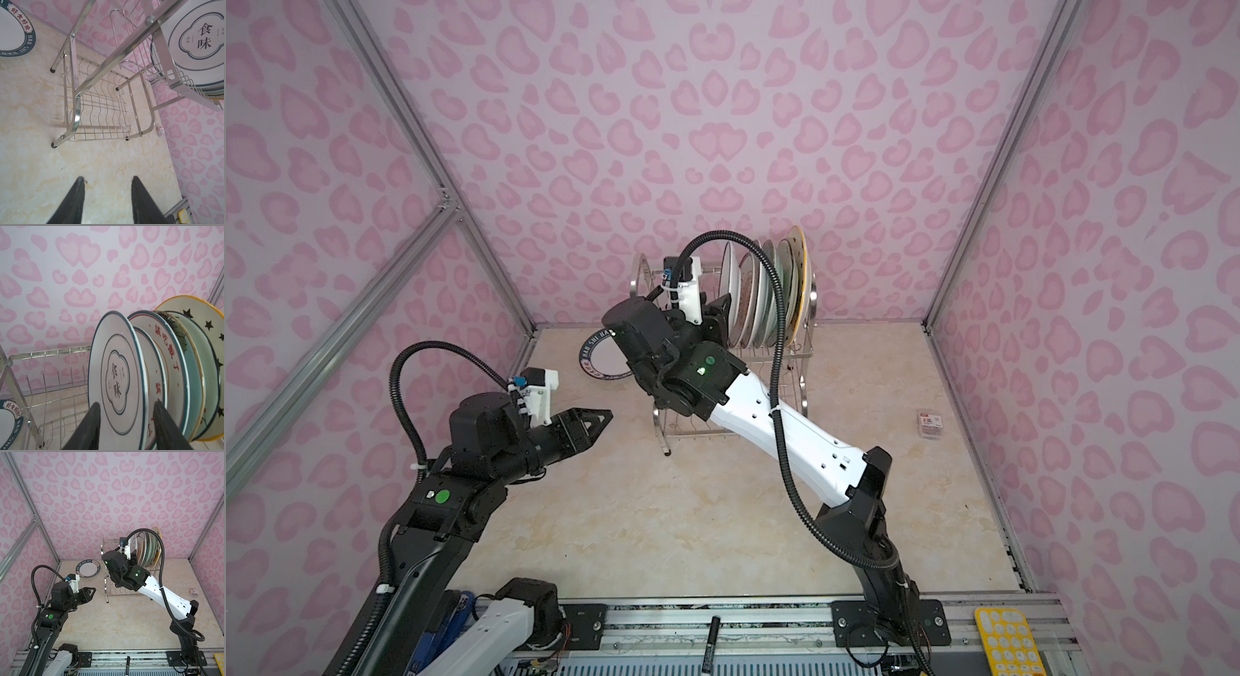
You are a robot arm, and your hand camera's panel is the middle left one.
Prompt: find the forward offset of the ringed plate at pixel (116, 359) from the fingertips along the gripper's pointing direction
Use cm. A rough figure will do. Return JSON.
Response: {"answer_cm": 8}

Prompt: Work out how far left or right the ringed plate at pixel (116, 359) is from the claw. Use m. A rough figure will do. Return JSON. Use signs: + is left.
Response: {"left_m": 0.01}

